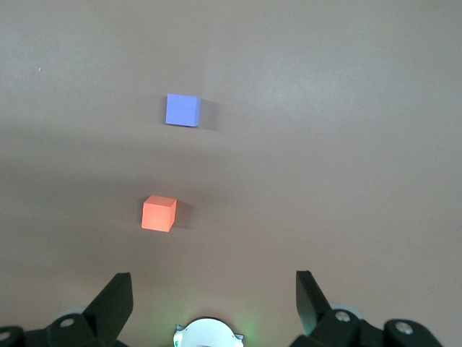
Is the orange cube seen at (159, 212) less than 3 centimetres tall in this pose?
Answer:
No
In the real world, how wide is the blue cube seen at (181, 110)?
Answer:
6.6 centimetres
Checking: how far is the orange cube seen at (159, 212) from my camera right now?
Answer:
62.1 centimetres
